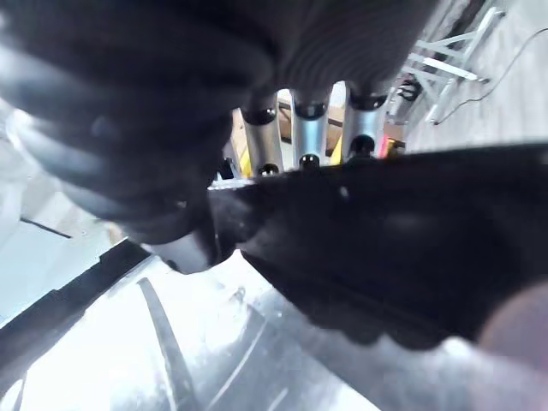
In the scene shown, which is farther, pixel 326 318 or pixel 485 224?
pixel 326 318

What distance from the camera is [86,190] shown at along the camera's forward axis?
0.068 m

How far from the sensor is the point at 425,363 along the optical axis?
11.1 centimetres

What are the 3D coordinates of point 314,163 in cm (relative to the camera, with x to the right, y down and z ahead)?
(2.7, -2.8, 13.5)

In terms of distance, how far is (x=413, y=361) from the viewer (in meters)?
0.115

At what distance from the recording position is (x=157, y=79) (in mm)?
49

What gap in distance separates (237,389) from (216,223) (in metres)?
0.125

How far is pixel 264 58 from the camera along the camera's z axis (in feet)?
0.202

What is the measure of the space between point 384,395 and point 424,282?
3.02 inches

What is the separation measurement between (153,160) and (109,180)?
0.011 meters

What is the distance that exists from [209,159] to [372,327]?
0.107 metres

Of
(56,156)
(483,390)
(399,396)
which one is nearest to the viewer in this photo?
(56,156)

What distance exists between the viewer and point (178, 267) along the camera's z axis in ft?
0.412

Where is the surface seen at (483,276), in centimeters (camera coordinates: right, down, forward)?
(5.7, 1.5, 6.9)

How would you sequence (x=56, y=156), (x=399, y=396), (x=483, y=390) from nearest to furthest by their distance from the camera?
(x=56, y=156) < (x=483, y=390) < (x=399, y=396)

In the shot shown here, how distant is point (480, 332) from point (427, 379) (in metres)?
0.043

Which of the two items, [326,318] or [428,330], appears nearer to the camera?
[428,330]

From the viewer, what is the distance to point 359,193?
77 millimetres

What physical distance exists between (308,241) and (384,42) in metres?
0.066

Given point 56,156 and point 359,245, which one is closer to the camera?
point 56,156

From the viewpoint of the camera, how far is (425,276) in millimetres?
80

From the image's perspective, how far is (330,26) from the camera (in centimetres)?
6.3

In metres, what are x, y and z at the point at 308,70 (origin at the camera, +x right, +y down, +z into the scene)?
(0.014, -0.043, 0.078)
